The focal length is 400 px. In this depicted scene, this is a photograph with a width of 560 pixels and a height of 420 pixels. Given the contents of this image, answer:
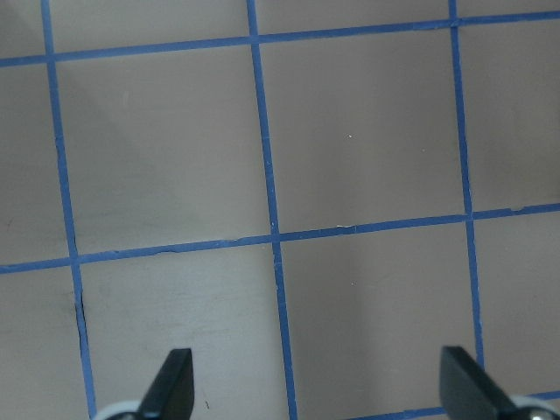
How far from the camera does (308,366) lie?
497 mm

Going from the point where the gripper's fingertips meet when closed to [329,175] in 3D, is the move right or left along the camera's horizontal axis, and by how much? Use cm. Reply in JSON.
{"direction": "right", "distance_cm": 4.4}

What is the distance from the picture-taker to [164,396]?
11.4 centimetres

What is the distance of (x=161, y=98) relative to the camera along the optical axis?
481 mm

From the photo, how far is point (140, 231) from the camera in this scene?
19.08 inches

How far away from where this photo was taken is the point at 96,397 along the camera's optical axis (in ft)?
1.600

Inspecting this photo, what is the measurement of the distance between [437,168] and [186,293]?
0.342 m

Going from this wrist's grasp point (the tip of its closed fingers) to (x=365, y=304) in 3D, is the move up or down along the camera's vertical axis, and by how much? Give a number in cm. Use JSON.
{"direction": "down", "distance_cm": 5.8}

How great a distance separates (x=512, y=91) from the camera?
0.498m

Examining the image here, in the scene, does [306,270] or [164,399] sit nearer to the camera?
[164,399]

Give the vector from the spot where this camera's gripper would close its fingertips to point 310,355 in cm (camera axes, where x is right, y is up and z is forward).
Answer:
(2.1, -12.1, 33.7)

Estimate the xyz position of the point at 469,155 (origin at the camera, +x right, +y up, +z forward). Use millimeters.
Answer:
(229, 67, 499)

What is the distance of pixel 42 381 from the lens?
0.484 meters

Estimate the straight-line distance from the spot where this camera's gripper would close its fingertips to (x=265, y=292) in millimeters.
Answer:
337

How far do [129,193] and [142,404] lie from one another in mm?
405

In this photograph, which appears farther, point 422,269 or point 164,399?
point 422,269

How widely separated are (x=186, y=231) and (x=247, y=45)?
0.234 m

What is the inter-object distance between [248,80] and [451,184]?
27.7 cm

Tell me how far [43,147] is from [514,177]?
1.874ft

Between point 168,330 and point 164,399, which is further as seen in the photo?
point 168,330

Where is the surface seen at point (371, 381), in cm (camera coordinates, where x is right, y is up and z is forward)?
(10.9, -21.4, 50.1)

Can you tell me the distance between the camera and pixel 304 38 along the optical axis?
0.486 m

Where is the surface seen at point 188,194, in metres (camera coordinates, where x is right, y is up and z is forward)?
(-0.114, 0.018, 0.486)

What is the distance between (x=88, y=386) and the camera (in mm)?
487

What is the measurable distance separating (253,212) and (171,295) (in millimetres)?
140
